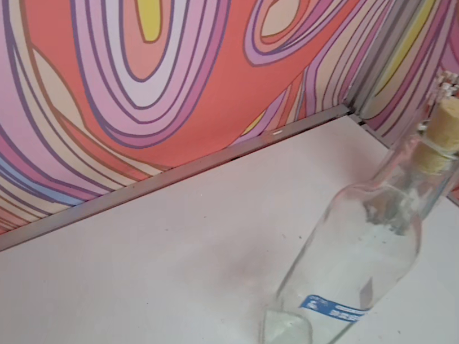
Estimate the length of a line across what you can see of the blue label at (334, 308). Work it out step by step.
Real size ≈ 4.4 cm
Edges: (304, 300), (361, 317)
Size in pixels = √((361 - 304)² + (317 - 300)²) = 59 px
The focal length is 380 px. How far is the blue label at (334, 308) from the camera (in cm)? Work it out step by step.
Depth = focal length · real size / size in pixels = 380 · 4.4 / 59 = 28.3 cm
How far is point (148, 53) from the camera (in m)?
0.414
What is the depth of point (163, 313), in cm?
39.3
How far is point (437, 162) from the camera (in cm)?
21.1
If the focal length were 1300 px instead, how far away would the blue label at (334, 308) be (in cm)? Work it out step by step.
Depth = focal length · real size / size in pixels = 1300 · 4.4 / 59 = 96.9 cm
